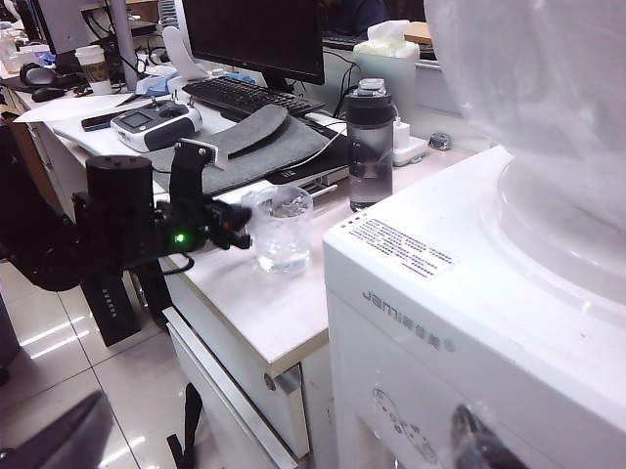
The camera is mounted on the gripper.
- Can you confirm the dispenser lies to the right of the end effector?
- yes
